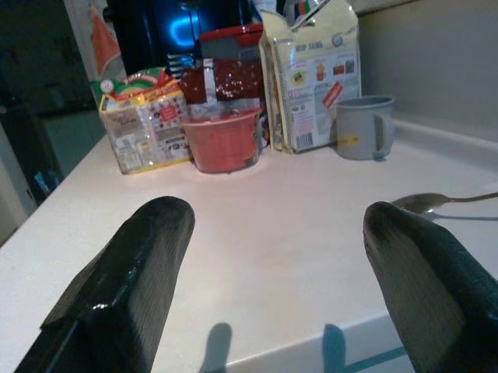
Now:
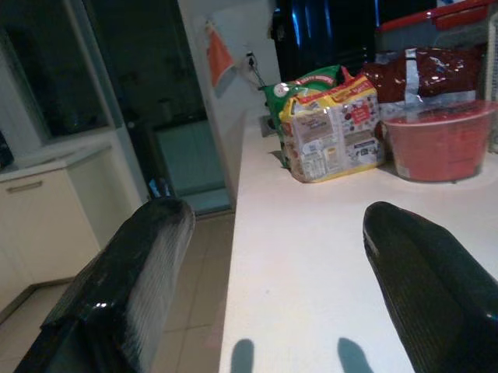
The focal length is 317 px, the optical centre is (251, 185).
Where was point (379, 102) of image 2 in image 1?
[187, 103]
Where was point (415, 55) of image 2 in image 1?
[212, 65]
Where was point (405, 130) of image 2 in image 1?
[190, 128]
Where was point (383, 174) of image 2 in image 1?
[190, 166]
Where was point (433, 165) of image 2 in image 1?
[212, 159]
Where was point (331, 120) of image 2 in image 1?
[141, 118]
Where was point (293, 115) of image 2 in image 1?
[104, 111]
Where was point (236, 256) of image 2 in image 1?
[12, 239]
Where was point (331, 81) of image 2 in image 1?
[155, 82]
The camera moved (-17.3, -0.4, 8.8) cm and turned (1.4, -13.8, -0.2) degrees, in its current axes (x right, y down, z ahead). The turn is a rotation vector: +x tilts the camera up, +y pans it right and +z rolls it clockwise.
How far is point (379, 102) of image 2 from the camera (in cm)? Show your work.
Same point in image 1: (187, 103)
Lens distortion: small
Without the rotation = (187, 103) rotated by (-1.4, 13.8, 0.2) degrees = (265, 113)
Disparity in x = 265 − 379 = -114 px
Pixels from centre = 265 − 251 = 14 px
Depth = (focal length × move right − pixels from centre × move ahead) / disparity = (317 × (-17.3) − 14 × 8.8) / (-114) = (-5484.1 − 123.2) / (-114) = -5607.3 / (-114) = 49.2 cm
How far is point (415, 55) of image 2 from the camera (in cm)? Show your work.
Same point in image 1: (212, 65)
Lens distortion: small
Without the rotation = (212, 65) rotated by (-1.4, 13.8, 0.2) degrees = (289, 74)
Disparity in x = 289 − 415 = -126 px
Pixels from centre = 289 − 251 = 38 px
Depth = (focal length × move right − pixels from centre × move ahead) / disparity = (317 × (-17.3) − 38 × 8.8) / (-126) = (-5484.1 − 334.4) / (-126) = -5818.5 / (-126) = 46.2 cm
